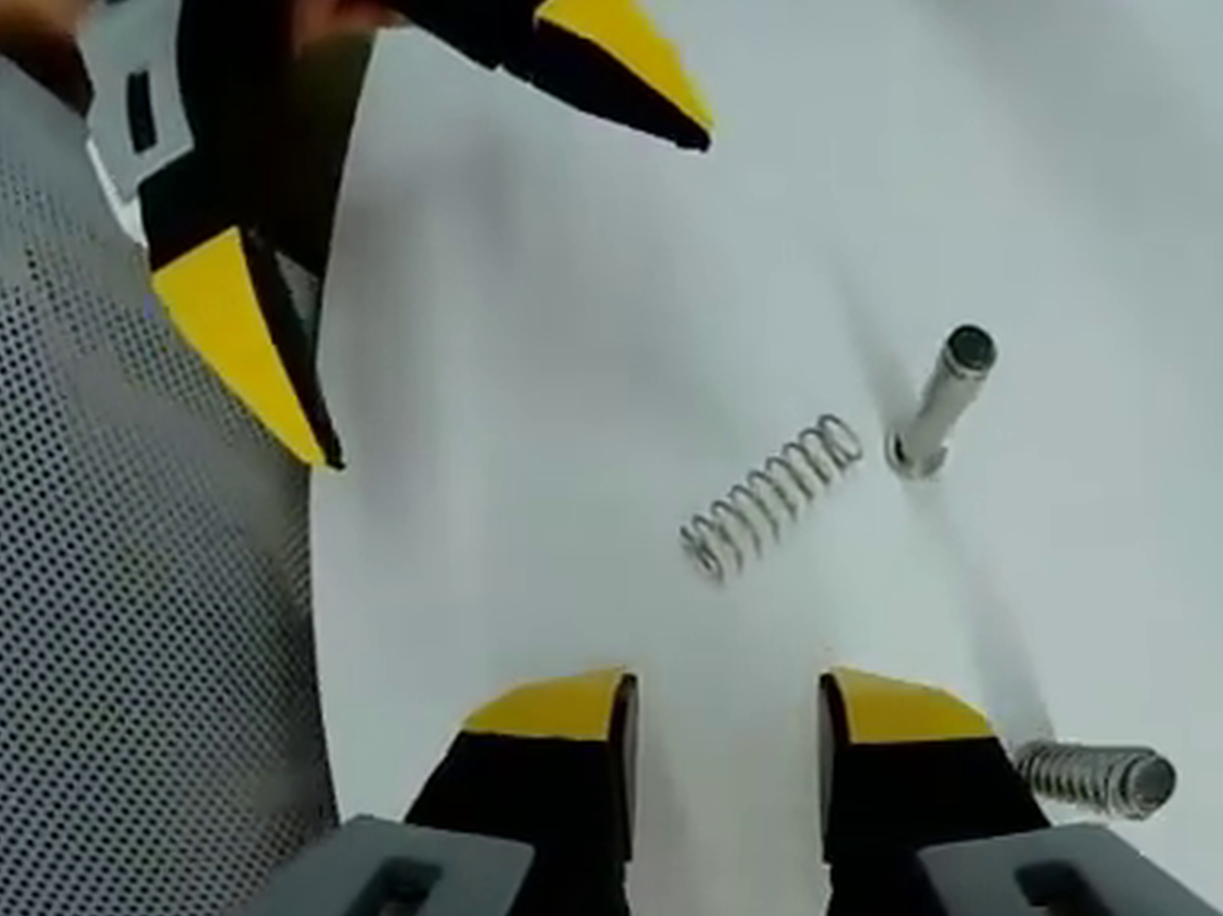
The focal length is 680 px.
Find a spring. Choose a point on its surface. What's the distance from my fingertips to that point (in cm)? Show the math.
Where the fingertips would meet: pixel (728, 691), depth ≈ 12.5 cm
Spring: pixel (726, 537), depth ≈ 17.8 cm
Ahead = object depth - fingertip depth = 17.8 - 12.5 = 5.3 cm
Right of the fingertips ≈ 0.1 cm
Down from the fingertips ≈ -2.0 cm
Total distance = √(ahead² + right² + down²) = √(5.3² + 0.1² + (-2.0)²) = 5.7 cm
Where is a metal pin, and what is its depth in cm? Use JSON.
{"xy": [969, 355], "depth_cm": 13.4}
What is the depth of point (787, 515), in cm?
18.0
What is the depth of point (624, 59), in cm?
13.1
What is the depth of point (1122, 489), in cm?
17.5
